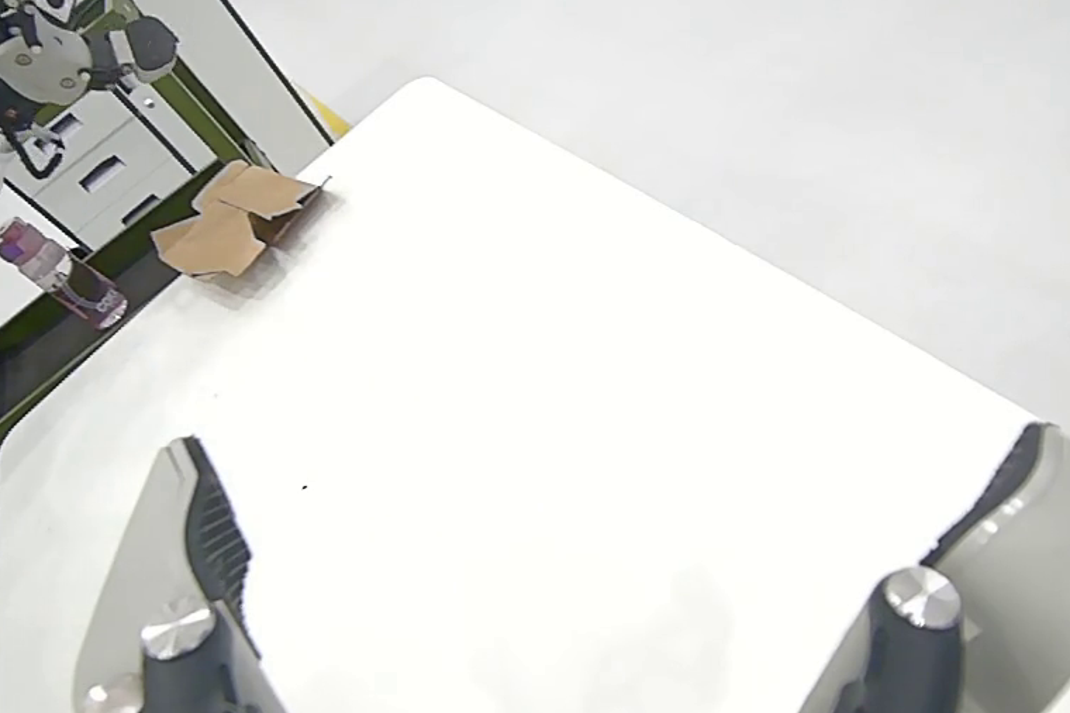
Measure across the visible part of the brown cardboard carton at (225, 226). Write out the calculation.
True span ≈ 13.3 cm
Edges: (179, 270), (282, 175)
Span in the image = √((282 − 179)² + (270 − 175)²) = 140 px
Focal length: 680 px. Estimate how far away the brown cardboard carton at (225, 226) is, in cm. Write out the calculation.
Depth = focal length × true span ÷ span in the image = 680 × 13.3 ÷ 140 = 64.6 cm
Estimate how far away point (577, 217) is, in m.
0.484
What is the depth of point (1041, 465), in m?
0.082
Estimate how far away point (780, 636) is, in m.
0.279
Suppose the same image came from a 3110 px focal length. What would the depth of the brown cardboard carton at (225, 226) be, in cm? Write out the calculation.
Depth = focal length × true span ÷ span in the image = 3110 × 13.3 ÷ 140 = 295.4 cm
